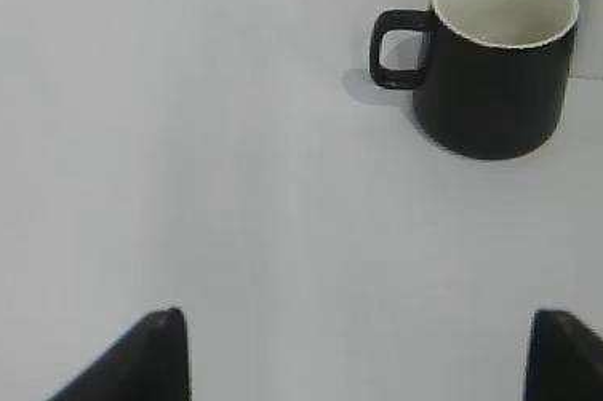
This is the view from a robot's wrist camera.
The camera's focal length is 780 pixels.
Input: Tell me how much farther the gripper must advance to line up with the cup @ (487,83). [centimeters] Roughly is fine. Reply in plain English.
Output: For the fingertips to be even with the cup @ (487,83), the arm must advance 30 centimeters.
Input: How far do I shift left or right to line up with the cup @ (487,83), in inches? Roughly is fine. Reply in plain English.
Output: The side offset from the fingertips to the cup @ (487,83) works out to 3 inches right.
